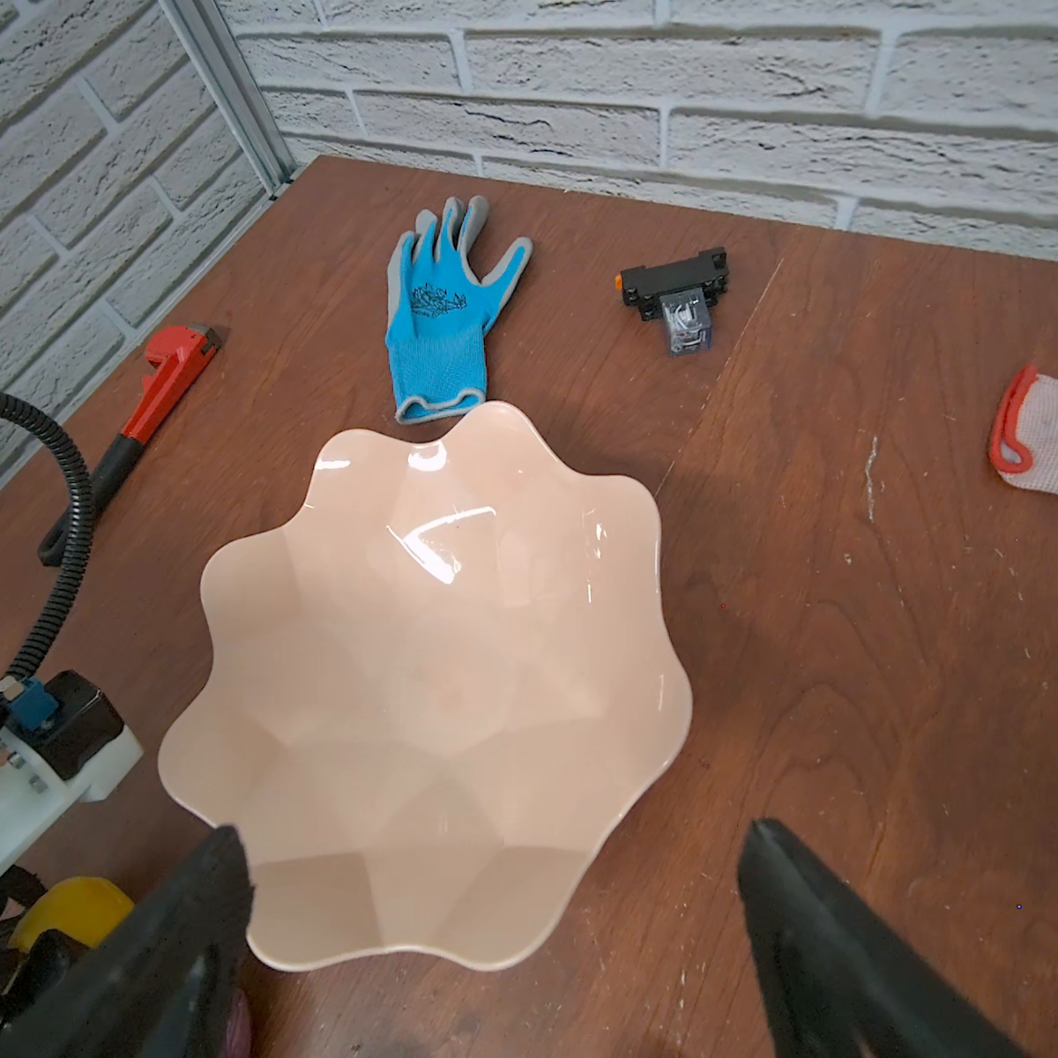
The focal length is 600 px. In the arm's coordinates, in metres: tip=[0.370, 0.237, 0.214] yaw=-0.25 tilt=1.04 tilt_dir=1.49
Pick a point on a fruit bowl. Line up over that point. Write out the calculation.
Fruit bowl: at (436, 718)
Where the gripper would land: (614, 887)
Offset right in the picture ≈ -0.086 m
Offset up in the picture ≈ 0.074 m
Picture right, in the arm's axes = (cos(yaw), sin(yaw)) = (cos(-0.25), sin(-0.25)) = (0.969, -0.247)
Picture up, in the arm's axes = (-sin(yaw), cos(yaw)) = (0.247, 0.969)
Move = offset right · picture right + offset up · picture up = -0.086 · (0.969, -0.247) + 0.074 · (0.247, 0.969) = (-0.065, 0.093) m
Target = tip + move = (0.370, 0.237) + (-0.065, 0.093) = (0.305, 0.330) m
Length of the move = √((-0.065)² + 0.093²) = 0.113 m
Already lined up (within 0.02 m)? 0.113 ≥ 0.02, so no
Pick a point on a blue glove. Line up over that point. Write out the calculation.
Blue glove: at (443, 310)
Where the gripper would land: (614, 887)
Offset right in the picture ≈ -0.094 m
Offset up in the picture ≈ 0.372 m
Picture right, in the arm's axes = (cos(yaw), sin(yaw)) = (cos(-0.25), sin(-0.25)) = (0.969, -0.247)
Picture up, in the arm's axes = (-sin(yaw), cos(yaw)) = (0.247, 0.969)
Move = offset right · picture right + offset up · picture up = -0.094 · (0.969, -0.247) + 0.372 · (0.247, 0.969) = (0.001, 0.384) m
Target = tip + move = (0.370, 0.237) + (0.001, 0.384) = (0.371, 0.621) m
Length of the move = √(0.001² + 0.384²) = 0.384 m
Already lined up (within 0.02 m)? 0.384 ≥ 0.02, so no
